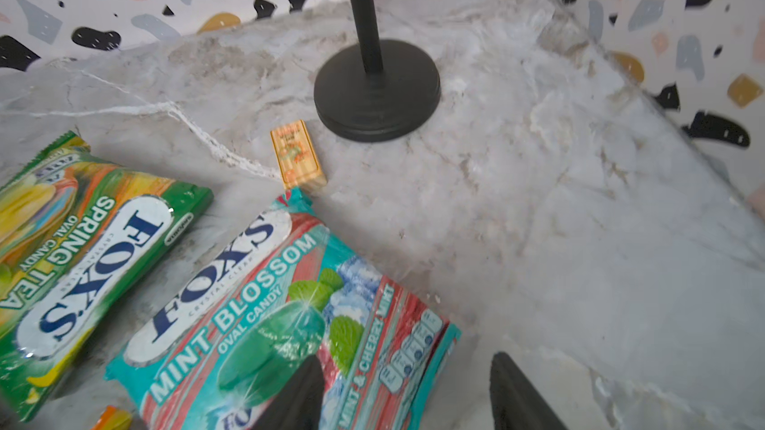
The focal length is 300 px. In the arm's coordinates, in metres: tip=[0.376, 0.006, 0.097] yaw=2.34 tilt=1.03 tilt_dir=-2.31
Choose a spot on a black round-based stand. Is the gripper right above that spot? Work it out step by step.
Black round-based stand: at (376, 87)
Spot straight below the gripper: (417, 381)
Gap right in the picture ≈ -0.029 m
Gap up in the picture ≈ 0.201 m
Picture right, in the arm's axes = (cos(yaw), sin(yaw)) = (cos(2.34), sin(2.34)) = (-0.696, 0.718)
Picture up, in the arm's axes = (-sin(yaw), cos(yaw)) = (-0.718, -0.696)
Move = gap right · picture right + gap up · picture up = -0.029 · (-0.696, 0.718) + 0.201 · (-0.718, -0.696) = (-0.124, -0.161) m
Goal = tip + move = (0.376, 0.006) + (-0.124, -0.161) = (0.252, -0.155) m
Distance to move = √((-0.124)² + (-0.161)²) = 0.203 m
Lined up (within 0.02 m)? 0.203 ≥ 0.02, so no
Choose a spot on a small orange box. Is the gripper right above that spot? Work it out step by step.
Small orange box: at (299, 157)
Spot straight below the gripper: (417, 381)
Gap right in the picture ≈ -0.086 m
Gap up in the picture ≈ 0.139 m
Picture right, in the arm's axes = (cos(yaw), sin(yaw)) = (cos(2.34), sin(2.34)) = (-0.696, 0.718)
Picture up, in the arm's axes = (-sin(yaw), cos(yaw)) = (-0.718, -0.696)
Move = gap right · picture right + gap up · picture up = -0.086 · (-0.696, 0.718) + 0.139 · (-0.718, -0.696) = (-0.040, -0.158) m
Goal = tip + move = (0.376, 0.006) + (-0.040, -0.158) = (0.336, -0.152) m
Distance to move = √((-0.040)² + (-0.158)²) = 0.163 m
Lined up (within 0.02 m)? 0.163 ≥ 0.02, so no
